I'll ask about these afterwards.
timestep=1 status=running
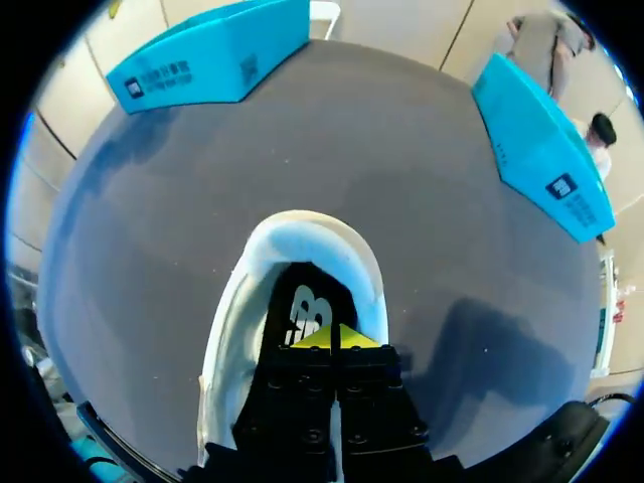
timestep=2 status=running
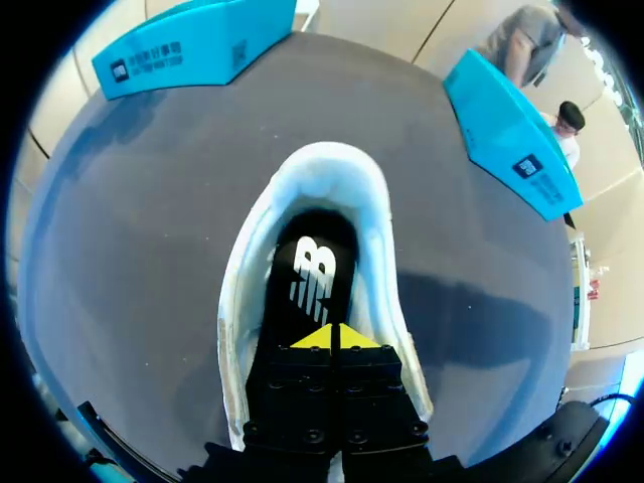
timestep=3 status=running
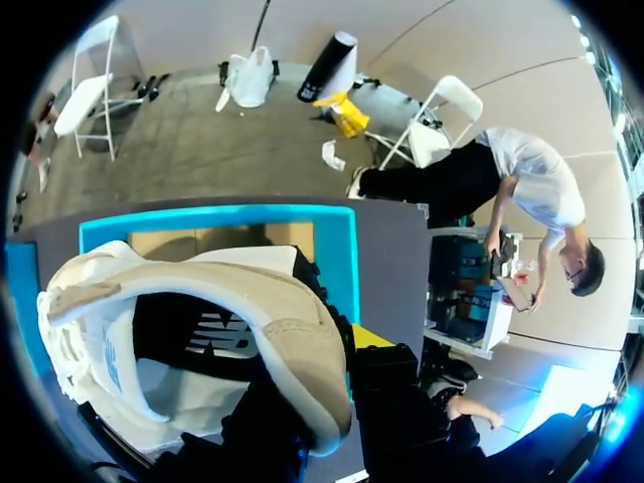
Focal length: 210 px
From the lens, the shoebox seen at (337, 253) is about 30 cm away.
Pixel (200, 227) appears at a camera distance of 29 cm.
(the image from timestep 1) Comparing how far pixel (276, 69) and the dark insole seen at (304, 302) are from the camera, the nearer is the dark insole seen at (304, 302).
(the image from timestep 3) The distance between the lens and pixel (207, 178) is 93 cm.
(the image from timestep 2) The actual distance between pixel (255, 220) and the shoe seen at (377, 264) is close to 6 cm.
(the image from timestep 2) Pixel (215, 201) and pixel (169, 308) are 11 cm apart.
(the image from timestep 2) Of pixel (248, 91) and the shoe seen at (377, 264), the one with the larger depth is pixel (248, 91).
